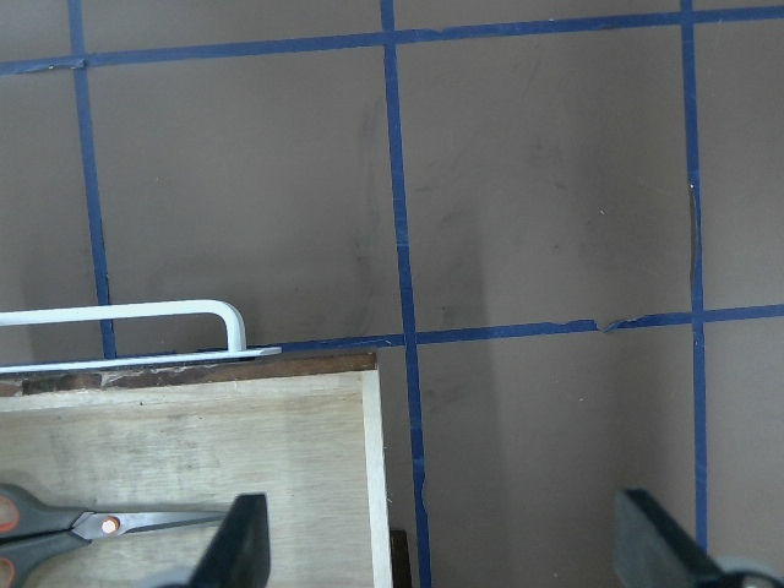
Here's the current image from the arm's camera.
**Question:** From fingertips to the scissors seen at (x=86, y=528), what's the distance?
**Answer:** about 291 millimetres

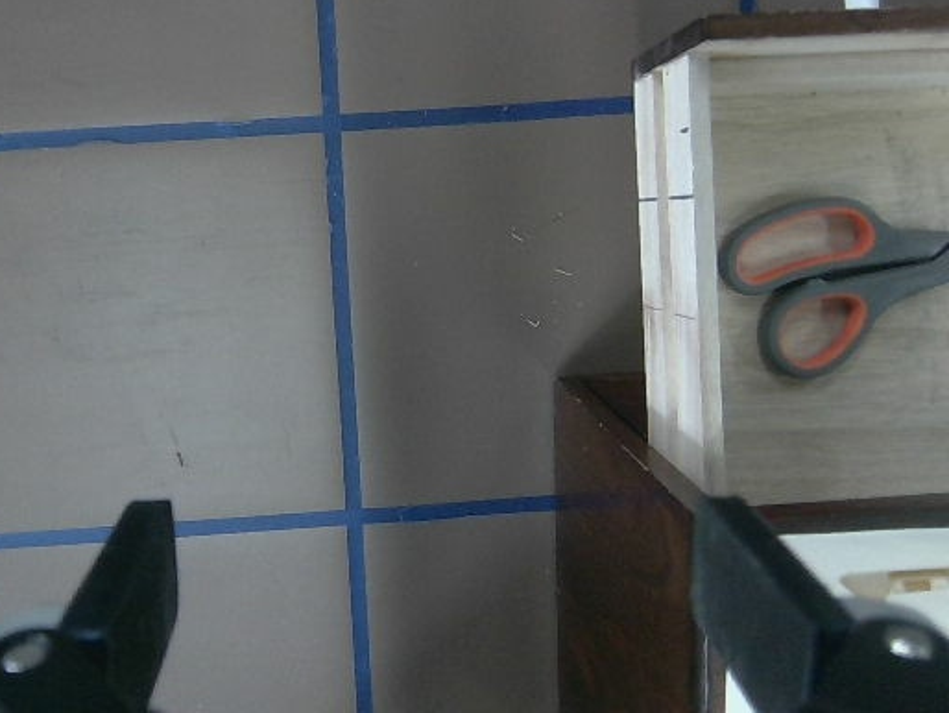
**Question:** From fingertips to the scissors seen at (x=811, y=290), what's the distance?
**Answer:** about 312 millimetres

